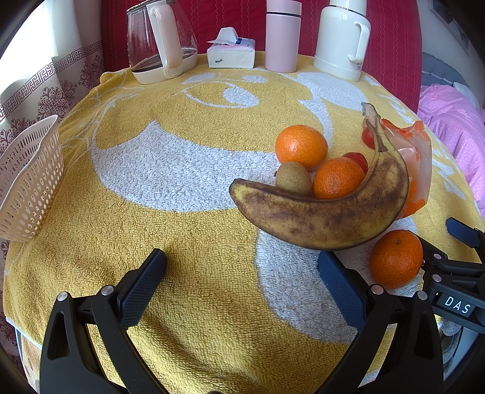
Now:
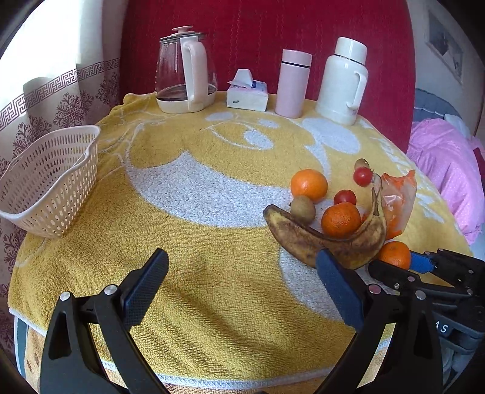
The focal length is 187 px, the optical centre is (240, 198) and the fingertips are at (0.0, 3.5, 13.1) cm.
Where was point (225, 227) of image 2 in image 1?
[186, 211]
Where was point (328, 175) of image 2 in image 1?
[329, 134]
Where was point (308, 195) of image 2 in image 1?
[300, 160]
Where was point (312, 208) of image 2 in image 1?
[306, 178]
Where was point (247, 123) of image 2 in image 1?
[228, 81]
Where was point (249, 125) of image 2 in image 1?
[230, 82]
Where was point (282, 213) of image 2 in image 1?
[248, 185]
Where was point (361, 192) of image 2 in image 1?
[372, 156]
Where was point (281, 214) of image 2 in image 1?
[246, 186]
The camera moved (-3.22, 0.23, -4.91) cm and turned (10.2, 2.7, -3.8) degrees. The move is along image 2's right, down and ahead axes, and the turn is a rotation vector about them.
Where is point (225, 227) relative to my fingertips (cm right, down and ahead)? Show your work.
Same point in image 1: (186, 211)
Lens distortion: small
Without the rotation = (186, 211) rotated by (-10.2, -2.7, 3.8) degrees = (173, 242)
Shift in x = 173 − 225 = -52 px
Pixels from centre = 173 − 240 = -67 px
Depth = (focal length × move right − pixels from centre × move ahead) ÷ shift = (187 × (-3.22) − (-67) × (-4.91)) ÷ (-52) = (-602.14 − 328.97) ÷ (-52) = -931.11 ÷ (-52) = 17.9 cm
Right of the camera = (x − centre x) × depth ÷ focal length = (225 − 240) × 17.9 ÷ 187 = -1.4 cm
Down from the camera = (y − centre y) × depth ÷ focal length = (227 − 198) × 17.9 ÷ 187 = 2.8 cm
Offset = (right, down, depth) − fingertips = (-1.4, 2.8, 17.9) − (0.0, 3.5, 13.1) = (-1.4, -0.7, 4.8) cm
Between the fingers? no
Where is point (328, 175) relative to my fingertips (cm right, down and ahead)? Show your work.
Same point in image 1: (329, 134)
Lens distortion: too large to triangulate
Depth by eye ≈ 24.2 cm
Right of the camera ≈ 12.4 cm
Down from the camera ≈ -3.2 cm
Offset = (right, down, depth) − fingertips = (12.4, -3.2, 24.2) − (0.0, 3.5, 13.1) = (12.4, -6.7, 11.1) cm
Between the fingers? no
